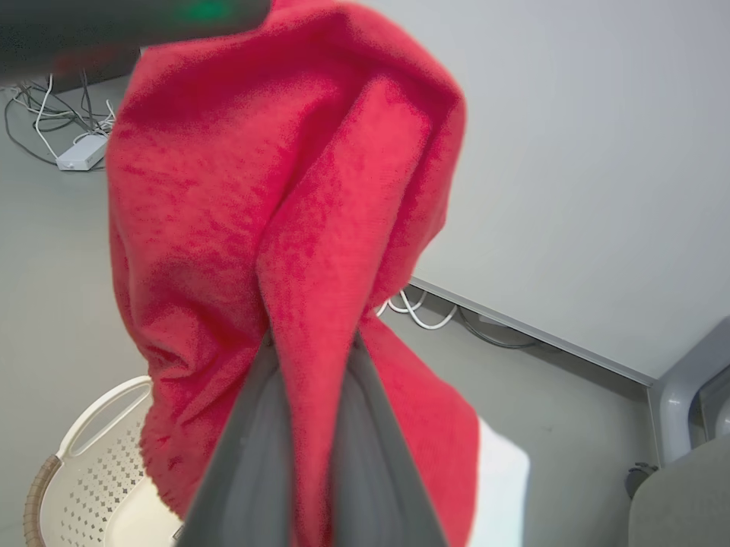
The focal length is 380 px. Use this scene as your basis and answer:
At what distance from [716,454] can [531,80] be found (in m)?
0.43

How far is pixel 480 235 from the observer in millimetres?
606

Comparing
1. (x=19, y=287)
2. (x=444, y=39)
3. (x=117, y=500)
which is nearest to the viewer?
(x=117, y=500)

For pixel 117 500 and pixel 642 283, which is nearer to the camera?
pixel 117 500

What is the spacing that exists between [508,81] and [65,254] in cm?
86.1

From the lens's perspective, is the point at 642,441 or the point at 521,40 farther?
the point at 642,441

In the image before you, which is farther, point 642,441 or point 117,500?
point 642,441

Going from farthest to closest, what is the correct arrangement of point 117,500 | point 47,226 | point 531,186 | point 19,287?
point 47,226 > point 19,287 > point 531,186 > point 117,500

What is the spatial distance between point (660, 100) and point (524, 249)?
237 mm

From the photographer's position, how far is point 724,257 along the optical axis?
48.7 cm

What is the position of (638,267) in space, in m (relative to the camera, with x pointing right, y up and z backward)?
(0.365, 0.008, -0.538)

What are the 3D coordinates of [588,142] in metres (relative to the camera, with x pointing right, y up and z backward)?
(0.270, 0.160, -0.480)

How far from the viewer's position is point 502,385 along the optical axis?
2.169 feet

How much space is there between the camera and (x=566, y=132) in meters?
0.48

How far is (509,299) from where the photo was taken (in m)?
0.65

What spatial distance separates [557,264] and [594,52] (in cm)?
28.0

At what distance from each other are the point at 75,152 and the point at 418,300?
1.05m

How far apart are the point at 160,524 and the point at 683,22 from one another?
779 millimetres

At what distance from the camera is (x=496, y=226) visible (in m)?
0.59

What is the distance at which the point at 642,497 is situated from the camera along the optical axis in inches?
16.31

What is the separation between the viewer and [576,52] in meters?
0.43

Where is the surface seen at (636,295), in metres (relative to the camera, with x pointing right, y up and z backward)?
(0.378, -0.030, -0.559)

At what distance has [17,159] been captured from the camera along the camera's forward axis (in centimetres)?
94.4
